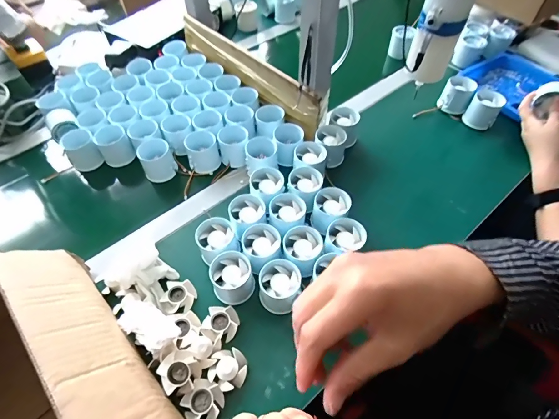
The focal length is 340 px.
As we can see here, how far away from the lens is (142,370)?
0.350 metres

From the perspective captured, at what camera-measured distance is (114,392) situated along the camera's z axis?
0.987ft

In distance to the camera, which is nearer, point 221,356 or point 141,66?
point 221,356

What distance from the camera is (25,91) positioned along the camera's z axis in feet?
2.423

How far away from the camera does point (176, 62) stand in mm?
717

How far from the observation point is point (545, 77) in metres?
0.735

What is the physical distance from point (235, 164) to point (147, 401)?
0.380m

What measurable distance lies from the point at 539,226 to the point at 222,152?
549 mm

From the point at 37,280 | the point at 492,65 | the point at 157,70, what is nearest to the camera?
the point at 37,280

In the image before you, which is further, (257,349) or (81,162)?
(81,162)

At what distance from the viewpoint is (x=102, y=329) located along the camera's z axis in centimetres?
36.0

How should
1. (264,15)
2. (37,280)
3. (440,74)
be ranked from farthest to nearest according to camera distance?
(264,15)
(440,74)
(37,280)

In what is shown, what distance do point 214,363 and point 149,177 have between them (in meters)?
0.330

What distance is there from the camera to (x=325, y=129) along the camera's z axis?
0.580 metres

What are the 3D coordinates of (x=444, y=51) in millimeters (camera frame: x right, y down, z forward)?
(213, -204, 434)

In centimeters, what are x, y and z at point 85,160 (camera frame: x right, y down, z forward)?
(-34.5, -8.8, 59.5)

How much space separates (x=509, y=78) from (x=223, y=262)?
2.484ft

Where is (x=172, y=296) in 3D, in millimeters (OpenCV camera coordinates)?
(-140, 114, 439)

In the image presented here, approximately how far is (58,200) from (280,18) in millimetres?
760

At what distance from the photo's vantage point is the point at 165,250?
1.578 feet

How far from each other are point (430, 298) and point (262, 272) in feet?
0.780

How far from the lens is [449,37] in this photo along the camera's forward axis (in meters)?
0.417
